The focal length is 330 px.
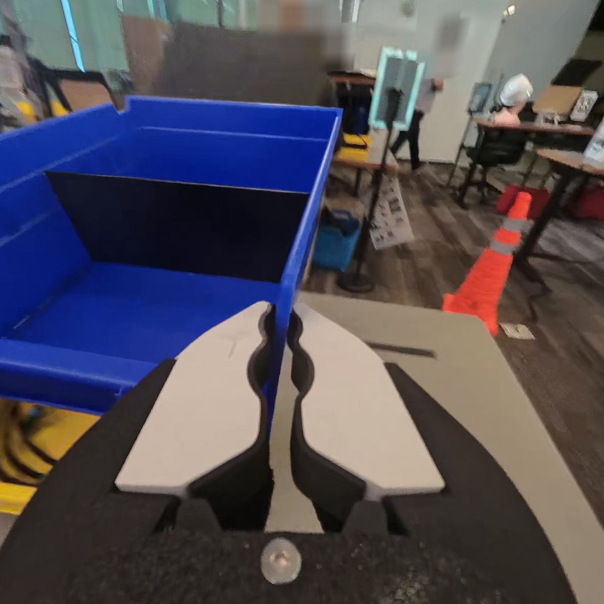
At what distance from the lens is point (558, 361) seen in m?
1.769

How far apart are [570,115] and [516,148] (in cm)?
91.0

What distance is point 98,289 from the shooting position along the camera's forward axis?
248 millimetres

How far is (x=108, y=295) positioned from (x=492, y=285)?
199.7cm

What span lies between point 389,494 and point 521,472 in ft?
1.645

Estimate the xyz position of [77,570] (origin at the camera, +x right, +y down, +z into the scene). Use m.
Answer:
(-0.035, 0.041, 0.045)

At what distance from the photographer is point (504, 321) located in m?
2.049

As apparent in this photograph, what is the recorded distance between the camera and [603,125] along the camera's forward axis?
7.857 ft

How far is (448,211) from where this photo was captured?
13.044ft

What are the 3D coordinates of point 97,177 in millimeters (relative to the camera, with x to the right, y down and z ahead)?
(-142, -84, 229)

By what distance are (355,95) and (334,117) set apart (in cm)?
373.7

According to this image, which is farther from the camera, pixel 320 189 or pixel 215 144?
pixel 215 144

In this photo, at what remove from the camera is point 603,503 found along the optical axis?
1119mm

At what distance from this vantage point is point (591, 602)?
320mm

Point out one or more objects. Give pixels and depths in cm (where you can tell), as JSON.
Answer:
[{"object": "grey counter", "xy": [424, 364], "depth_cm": 60.8}, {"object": "black hdmi cables", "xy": [12, 445]}]

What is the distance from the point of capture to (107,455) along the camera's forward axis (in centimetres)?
6.3

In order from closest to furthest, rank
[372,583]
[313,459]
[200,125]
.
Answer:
[372,583] < [313,459] < [200,125]
